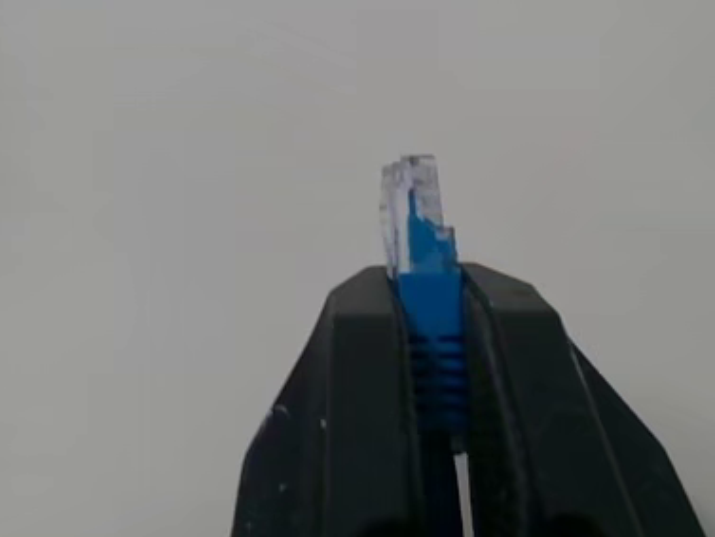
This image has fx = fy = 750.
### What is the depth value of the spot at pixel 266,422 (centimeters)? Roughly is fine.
It's 7 cm away.

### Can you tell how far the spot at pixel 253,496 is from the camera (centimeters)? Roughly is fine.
About 6 cm.

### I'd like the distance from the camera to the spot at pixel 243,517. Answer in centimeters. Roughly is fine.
6 cm from the camera.

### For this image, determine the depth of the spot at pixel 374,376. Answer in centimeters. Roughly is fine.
Around 7 cm.

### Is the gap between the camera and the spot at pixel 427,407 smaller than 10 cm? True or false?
True.

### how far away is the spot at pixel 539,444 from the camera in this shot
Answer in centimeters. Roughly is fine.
Its depth is about 6 cm.

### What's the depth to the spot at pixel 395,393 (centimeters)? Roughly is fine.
Depth: 7 cm.

